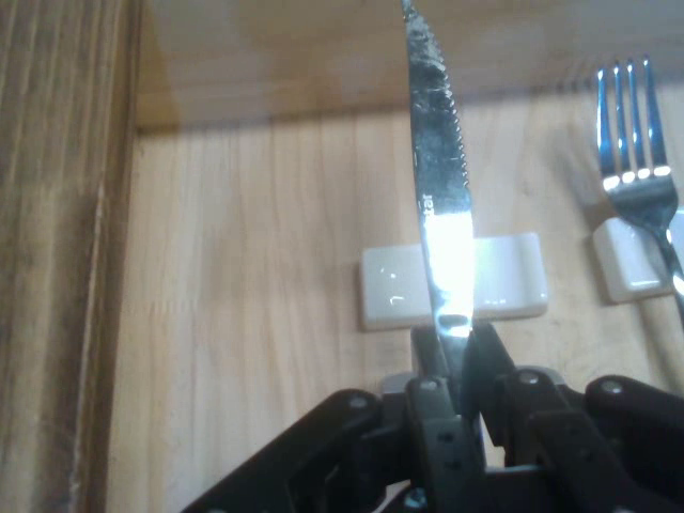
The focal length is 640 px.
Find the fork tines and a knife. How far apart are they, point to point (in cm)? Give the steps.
Fork tines: at (635, 137), depth ≈ 25.7 cm
Knife: at (437, 181), depth ≈ 17.7 cm
Difference across the image ≈ 9.3 cm
Depth difference = 25.7 - 17.7 = 8.0 cm
Straight-line distance = sqrt(difference across the image^2 + depth difference^2) = sqrt(9.3^2 + 8.0^2) = 12.3 cm
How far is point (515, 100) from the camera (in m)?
0.304
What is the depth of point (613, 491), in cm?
9.4
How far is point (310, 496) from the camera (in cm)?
11.4
